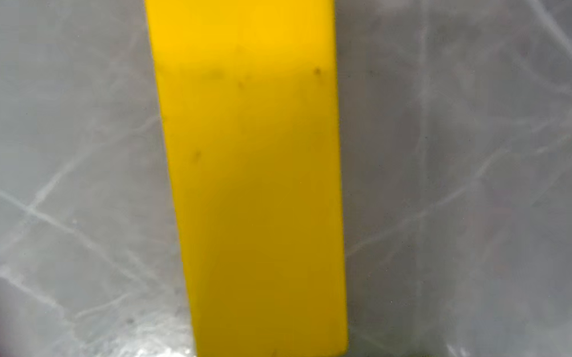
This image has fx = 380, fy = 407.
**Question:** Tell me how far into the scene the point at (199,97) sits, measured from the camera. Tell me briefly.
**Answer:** Somewhere near 2.5 inches.

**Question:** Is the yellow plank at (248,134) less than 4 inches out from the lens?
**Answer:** yes

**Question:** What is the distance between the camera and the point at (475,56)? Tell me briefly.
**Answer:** Maybe 3.0 inches.

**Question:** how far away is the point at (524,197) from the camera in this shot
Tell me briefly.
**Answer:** 3.1 inches.

